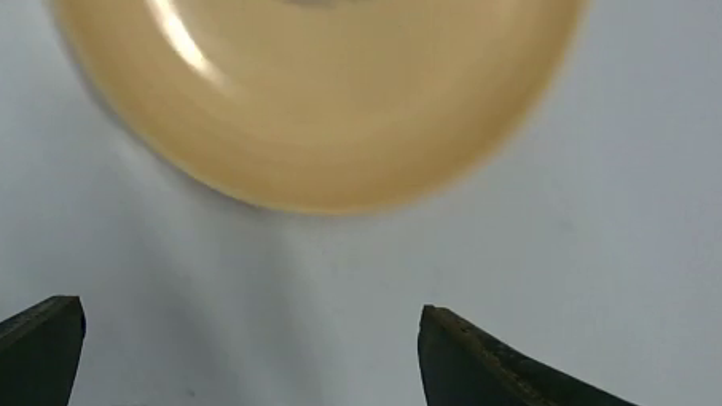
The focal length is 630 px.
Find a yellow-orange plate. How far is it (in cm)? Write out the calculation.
Position in the image: (322, 34)
Edges: (69, 36), (569, 36)
Size in pixels = 569 − 69 = 500 px
Actual size ≈ 19.2 cm
Depth = focal length × actual size ÷ size in pixels = 630 × 19.2 ÷ 500 = 24.2 cm
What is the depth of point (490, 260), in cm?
28.3
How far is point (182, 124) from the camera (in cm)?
22.9
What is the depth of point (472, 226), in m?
0.277
